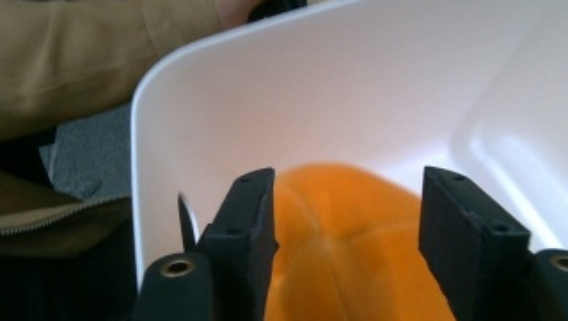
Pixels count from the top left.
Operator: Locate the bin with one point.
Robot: (x=561, y=135)
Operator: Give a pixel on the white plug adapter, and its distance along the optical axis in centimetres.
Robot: not in frame
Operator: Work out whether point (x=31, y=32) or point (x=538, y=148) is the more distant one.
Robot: point (x=31, y=32)
